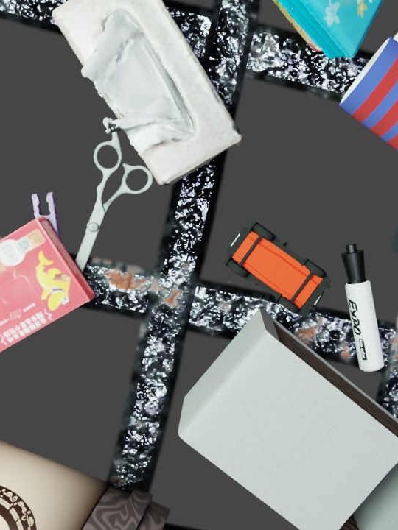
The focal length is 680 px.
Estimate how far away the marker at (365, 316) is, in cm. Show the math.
Edges: (350, 244), (372, 371)
Real span across the line of sight ≈ 12.7 cm
Apparent span = sqrt((372 - 350)^2 + (371 - 244)^2) = 129 px
Depth = focal length * real span / apparent span = 680 * 12.7 / 129 = 66.9 cm
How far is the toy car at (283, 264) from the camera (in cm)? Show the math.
Edges: (234, 239), (319, 299)
Real span across the line of sight ≈ 9.8 cm
Apparent span = sqrt((319 - 234)^2 + (299 - 239)^2) = 104 px
Depth = focal length * real span / apparent span = 680 * 9.8 / 104 = 64.1 cm
